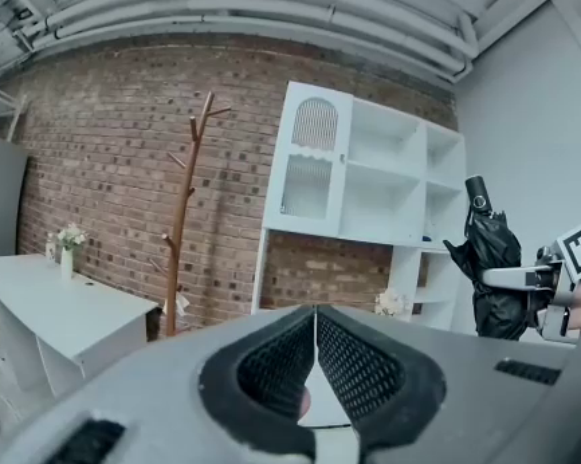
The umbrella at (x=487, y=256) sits 23.0 cm from the camera.
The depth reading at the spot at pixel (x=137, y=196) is 100.9 cm.
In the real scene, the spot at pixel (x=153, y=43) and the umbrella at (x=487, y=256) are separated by 202.9 cm, point to point.
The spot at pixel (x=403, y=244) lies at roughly 81.1 cm from the camera.
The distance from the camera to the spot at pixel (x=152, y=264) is 103.2 cm.
